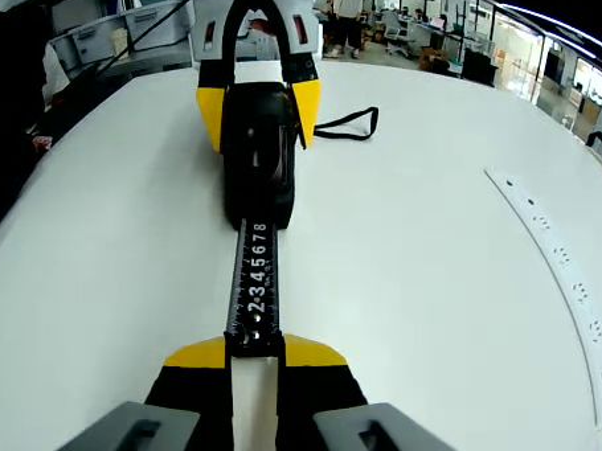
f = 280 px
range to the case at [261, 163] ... 0.16 metres
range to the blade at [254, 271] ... 0.15 metres
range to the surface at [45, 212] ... 0.19 metres
